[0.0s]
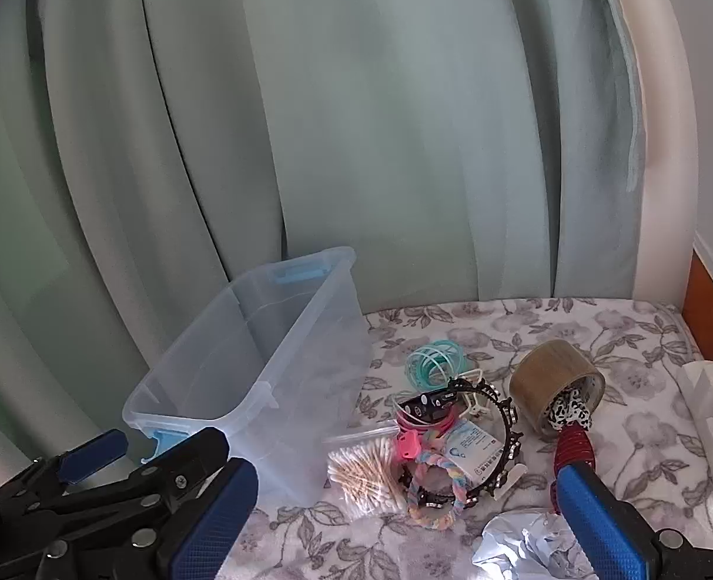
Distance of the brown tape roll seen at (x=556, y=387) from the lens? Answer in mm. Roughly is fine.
265 mm
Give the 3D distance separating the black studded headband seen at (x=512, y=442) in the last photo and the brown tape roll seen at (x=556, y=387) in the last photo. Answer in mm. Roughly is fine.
62 mm
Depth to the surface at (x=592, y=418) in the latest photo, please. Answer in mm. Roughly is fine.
270 mm
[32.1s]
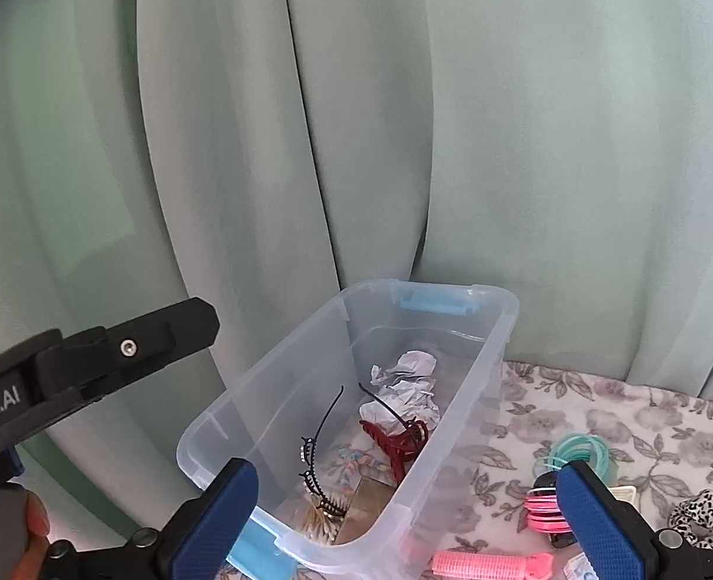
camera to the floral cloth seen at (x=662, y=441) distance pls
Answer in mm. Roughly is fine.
269 mm
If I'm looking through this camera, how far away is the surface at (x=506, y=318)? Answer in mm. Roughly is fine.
297 mm
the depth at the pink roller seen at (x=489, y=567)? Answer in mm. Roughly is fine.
212 mm
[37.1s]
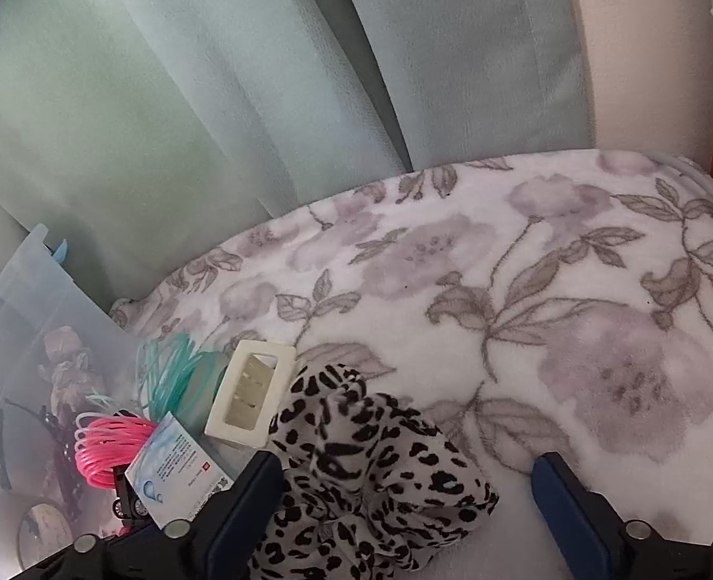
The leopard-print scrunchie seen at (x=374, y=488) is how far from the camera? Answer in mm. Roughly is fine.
90 mm
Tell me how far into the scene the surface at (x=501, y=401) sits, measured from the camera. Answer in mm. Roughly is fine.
119 mm
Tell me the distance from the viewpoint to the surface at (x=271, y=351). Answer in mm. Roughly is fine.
166 mm
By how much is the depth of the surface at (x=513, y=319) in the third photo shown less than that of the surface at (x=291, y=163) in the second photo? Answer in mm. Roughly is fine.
226 mm
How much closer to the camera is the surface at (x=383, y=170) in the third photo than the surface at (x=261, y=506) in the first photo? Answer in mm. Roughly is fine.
105 mm
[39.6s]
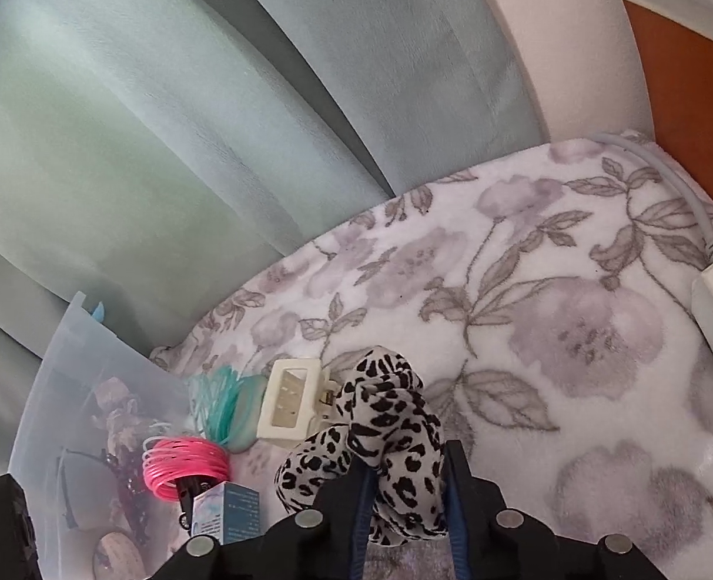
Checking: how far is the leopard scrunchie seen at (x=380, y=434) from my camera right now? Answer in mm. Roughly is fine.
97 mm
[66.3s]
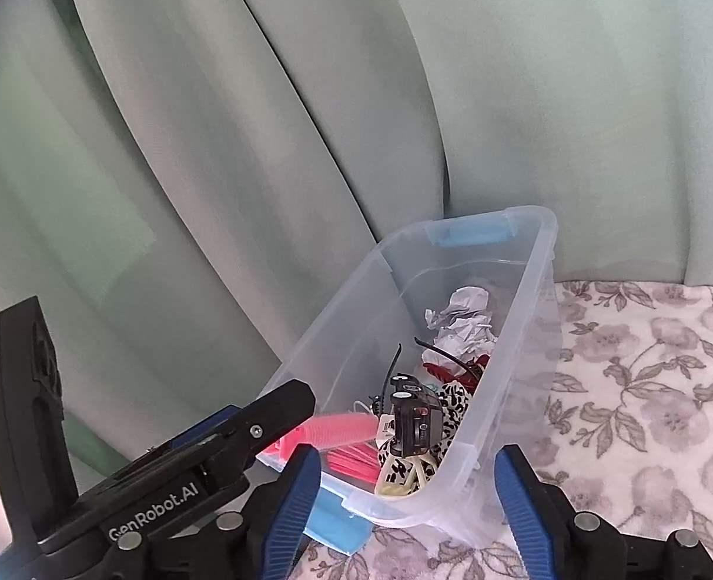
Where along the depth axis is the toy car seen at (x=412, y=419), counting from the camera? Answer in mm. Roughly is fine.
169 mm
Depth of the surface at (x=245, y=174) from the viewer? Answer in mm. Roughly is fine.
348 mm
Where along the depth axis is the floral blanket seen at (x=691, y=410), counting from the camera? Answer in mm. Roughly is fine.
204 mm
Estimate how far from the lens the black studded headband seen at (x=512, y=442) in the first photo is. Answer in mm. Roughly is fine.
269 mm
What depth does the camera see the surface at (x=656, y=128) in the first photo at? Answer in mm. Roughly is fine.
309 mm
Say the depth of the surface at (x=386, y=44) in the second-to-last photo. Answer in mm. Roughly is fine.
187 mm
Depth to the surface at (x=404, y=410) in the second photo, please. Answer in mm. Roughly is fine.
379 mm
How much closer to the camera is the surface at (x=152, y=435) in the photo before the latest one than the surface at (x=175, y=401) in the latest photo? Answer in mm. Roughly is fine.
61 mm
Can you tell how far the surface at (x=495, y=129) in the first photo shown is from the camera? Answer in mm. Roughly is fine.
356 mm
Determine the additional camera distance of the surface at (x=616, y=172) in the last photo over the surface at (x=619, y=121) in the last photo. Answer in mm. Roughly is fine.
36 mm
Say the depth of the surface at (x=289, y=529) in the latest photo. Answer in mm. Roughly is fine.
77 mm
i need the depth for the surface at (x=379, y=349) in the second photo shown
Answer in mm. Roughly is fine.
455 mm
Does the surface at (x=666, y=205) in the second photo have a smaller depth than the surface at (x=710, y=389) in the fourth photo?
no
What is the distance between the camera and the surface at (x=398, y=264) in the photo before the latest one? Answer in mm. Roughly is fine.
248 mm
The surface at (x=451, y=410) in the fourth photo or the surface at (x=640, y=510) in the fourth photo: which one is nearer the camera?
the surface at (x=640, y=510) in the fourth photo
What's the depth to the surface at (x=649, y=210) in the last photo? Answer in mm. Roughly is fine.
280 mm
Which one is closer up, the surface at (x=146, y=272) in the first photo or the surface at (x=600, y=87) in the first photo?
the surface at (x=600, y=87) in the first photo
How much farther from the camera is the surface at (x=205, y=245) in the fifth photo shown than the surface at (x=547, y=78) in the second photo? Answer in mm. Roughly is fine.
88 mm
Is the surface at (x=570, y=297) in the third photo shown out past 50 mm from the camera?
yes
